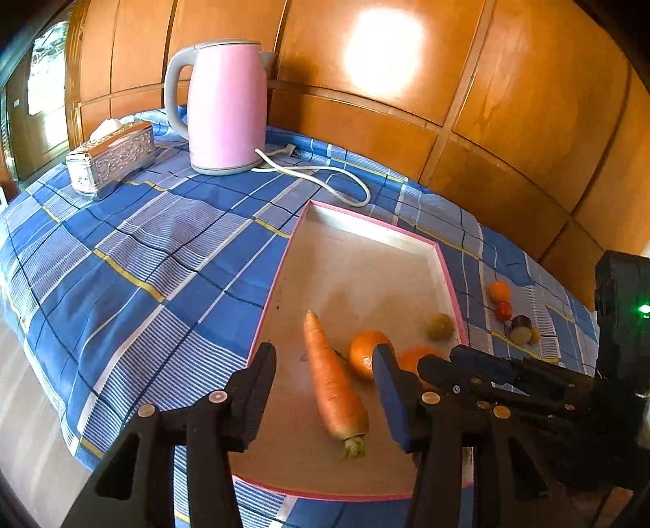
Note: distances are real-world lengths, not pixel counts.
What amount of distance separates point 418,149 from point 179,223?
0.457m

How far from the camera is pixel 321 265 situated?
0.894 ft

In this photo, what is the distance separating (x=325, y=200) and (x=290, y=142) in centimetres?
22.3

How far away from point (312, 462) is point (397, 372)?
0.107 meters

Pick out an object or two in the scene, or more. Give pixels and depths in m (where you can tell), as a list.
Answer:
- pink kettle [226,106]: 0.293 m
- silver box [112,156]
- white cord [323,185]
- carrot [333,386]: 0.160 m

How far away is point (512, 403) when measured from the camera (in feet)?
0.281

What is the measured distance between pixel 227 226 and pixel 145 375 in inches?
7.80

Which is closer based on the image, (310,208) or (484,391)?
(484,391)

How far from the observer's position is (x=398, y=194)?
44.2cm

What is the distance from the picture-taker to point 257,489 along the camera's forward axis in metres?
0.121

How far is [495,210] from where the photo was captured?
17.61 inches

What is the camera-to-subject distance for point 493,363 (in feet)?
0.475

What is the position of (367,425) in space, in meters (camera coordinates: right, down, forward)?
(0.030, 0.095, 0.147)

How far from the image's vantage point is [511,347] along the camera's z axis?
265 mm

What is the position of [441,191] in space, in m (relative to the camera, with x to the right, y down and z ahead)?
(0.260, -0.200, 0.475)

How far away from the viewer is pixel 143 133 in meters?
0.320

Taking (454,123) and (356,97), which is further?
(356,97)

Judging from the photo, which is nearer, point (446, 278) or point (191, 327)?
point (191, 327)
